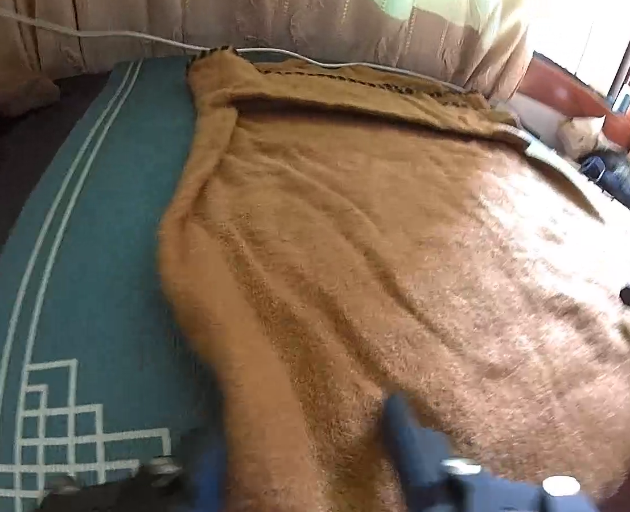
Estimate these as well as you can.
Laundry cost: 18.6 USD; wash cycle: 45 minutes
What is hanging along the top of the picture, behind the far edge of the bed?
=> It is a light-coloured curtain.
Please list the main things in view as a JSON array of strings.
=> ["brown blanket", "teal patterned sheet", "curtain", "white cable", "window", "gripper fingers"]
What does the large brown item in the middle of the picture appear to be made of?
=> Soft, fuzzy woven fabric
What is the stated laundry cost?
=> The stated laundry cost is 18.6 USD.
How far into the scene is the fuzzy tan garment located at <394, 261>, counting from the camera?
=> Approximately 7.4 in
